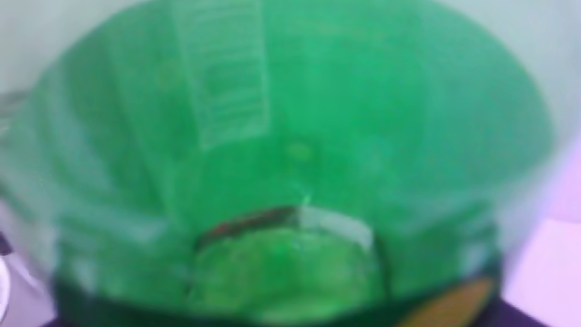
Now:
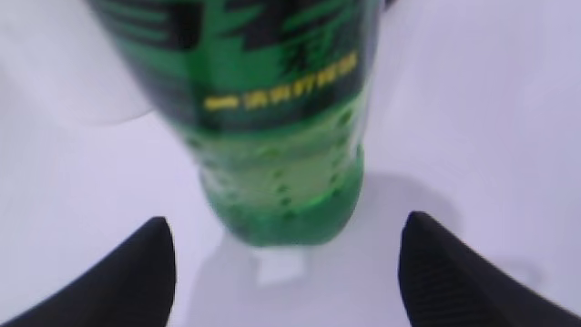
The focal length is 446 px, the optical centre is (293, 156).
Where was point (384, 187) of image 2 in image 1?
out of view
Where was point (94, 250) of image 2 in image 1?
out of view
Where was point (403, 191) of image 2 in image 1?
out of view
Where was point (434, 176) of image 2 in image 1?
out of view
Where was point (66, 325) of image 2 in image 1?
on the gripper
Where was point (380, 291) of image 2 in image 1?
out of view
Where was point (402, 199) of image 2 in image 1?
out of view
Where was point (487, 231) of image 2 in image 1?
out of view
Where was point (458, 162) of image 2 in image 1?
out of view
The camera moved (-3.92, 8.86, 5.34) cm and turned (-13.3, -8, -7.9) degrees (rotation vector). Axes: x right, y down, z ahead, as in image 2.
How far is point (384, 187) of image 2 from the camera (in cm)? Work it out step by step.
Match in image 1: out of view, so can't triangulate
Estimated depth ≈ 17.8 cm
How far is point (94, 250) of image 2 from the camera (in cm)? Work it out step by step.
Match in image 1: out of view, so can't triangulate
Estimated depth ≈ 17.2 cm
